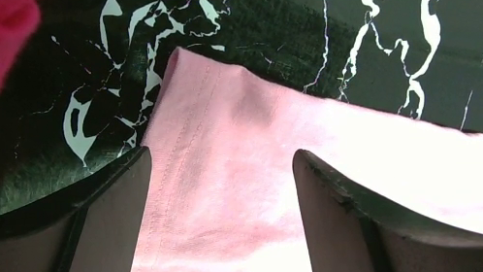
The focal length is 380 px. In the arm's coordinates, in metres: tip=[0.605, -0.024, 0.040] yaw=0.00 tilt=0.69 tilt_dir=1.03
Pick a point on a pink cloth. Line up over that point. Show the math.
Pink cloth: at (221, 266)
Going straight down, the gripper lands at: (201, 136)
Gap right in the image ≈ 0.011 m
Gap up in the image ≈ -0.073 m
Image right, in the arm's axes = (cos(yaw), sin(yaw)) = (cos(0.00), sin(0.00)) = (1.000, 0.000)
Image up, in the arm's axes = (-sin(yaw), cos(yaw)) = (0.000, 1.000)
Move = gap right × image right + gap up × image up = 0.011 × (1.000, 0.000) + (-0.073) × (0.000, 1.000) = (0.011, -0.073) m
New position = tip + move = (0.605, -0.024) + (0.011, -0.073) = (0.616, -0.097) m
Distance to move = √(0.011² + (-0.073)²) = 0.074 m
Lined up already (within 0.02 m)? 0.074 ≥ 0.02, so no
